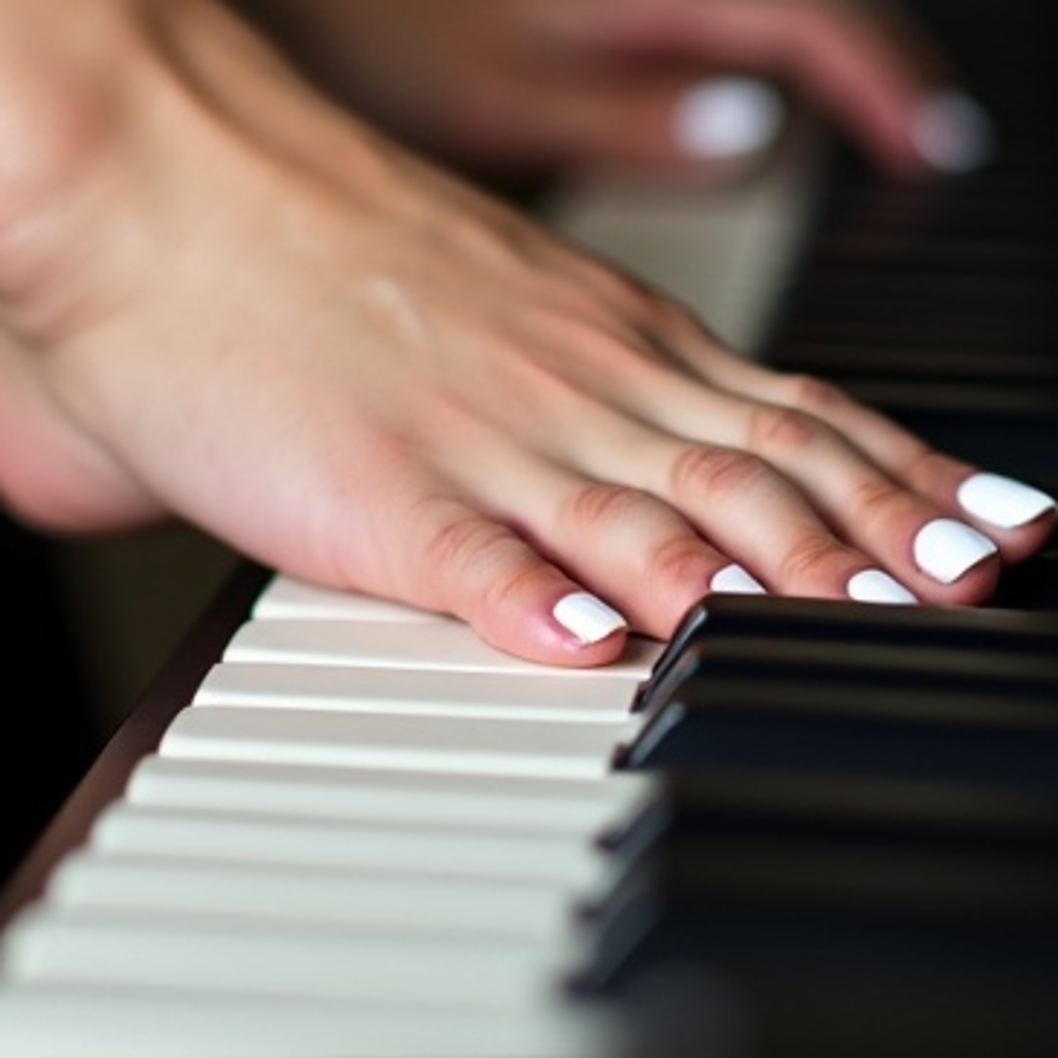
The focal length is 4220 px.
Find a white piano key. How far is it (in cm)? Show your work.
Location: (282, 957)
Endpoints: (4, 946), (560, 975)
Size in pixels = √((560 − 4)² + (975 − 946)²) = 557 px
Physical size ≈ 5.0 cm
Distance from the camera = focal length × physical size ÷ size in pixels = 4220 × 5.0 ÷ 557 = 37.9 cm
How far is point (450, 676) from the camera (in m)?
0.46
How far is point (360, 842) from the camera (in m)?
0.41
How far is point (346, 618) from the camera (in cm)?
48.1
